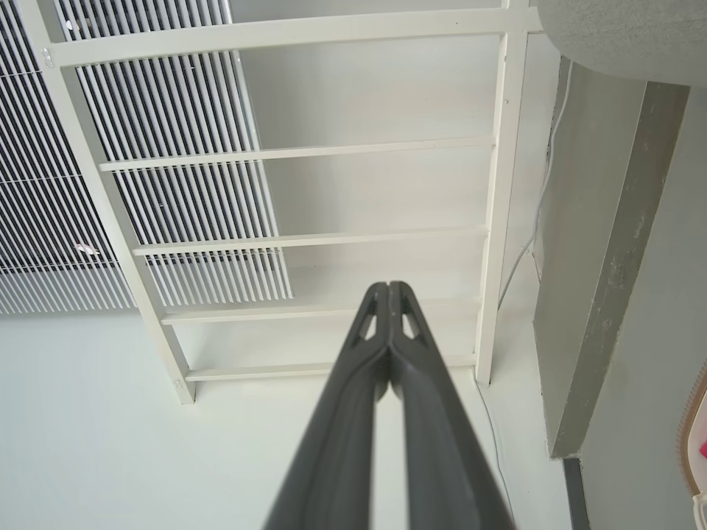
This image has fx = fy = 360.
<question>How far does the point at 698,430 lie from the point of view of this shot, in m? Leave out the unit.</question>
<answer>0.387</answer>
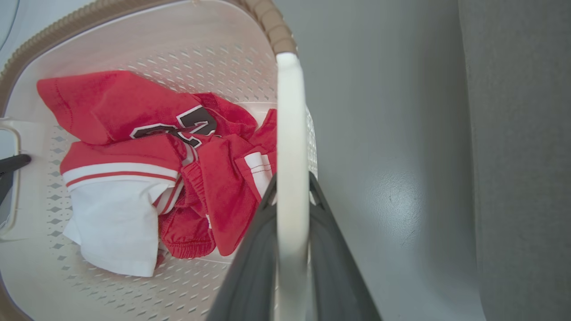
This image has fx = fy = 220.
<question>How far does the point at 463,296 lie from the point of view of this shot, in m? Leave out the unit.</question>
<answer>0.213</answer>
